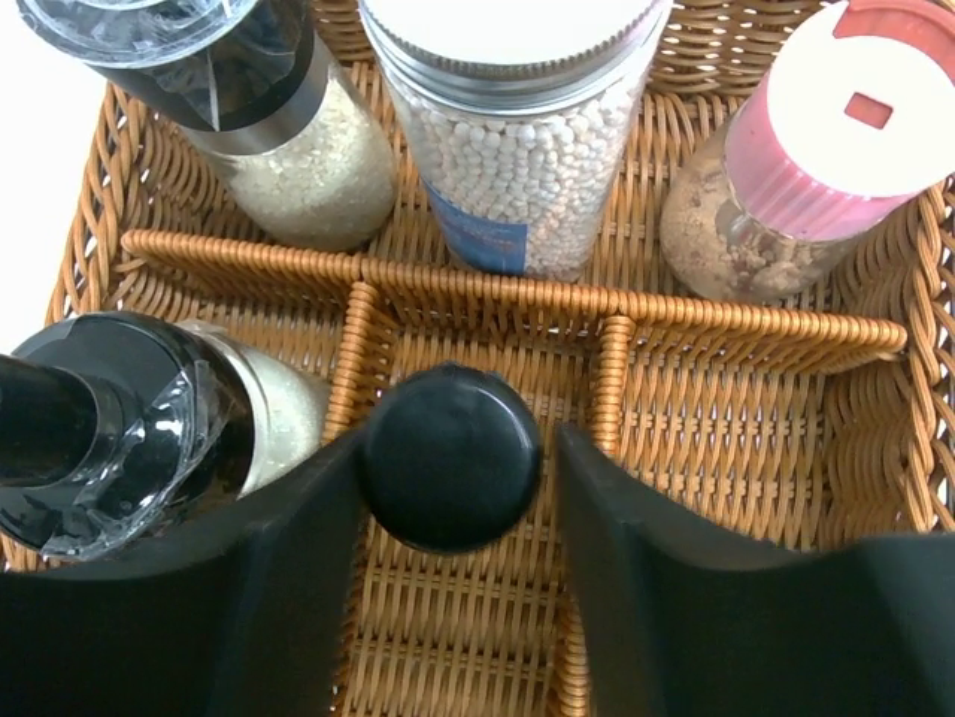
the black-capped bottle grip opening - 0.039 meters
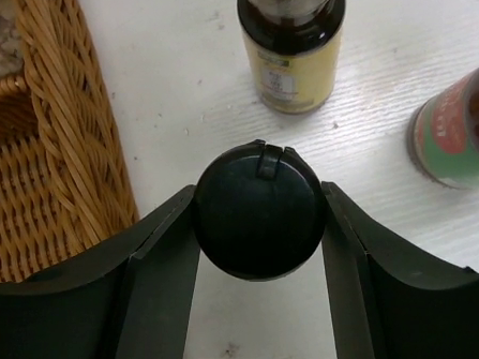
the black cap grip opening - 0.041 meters
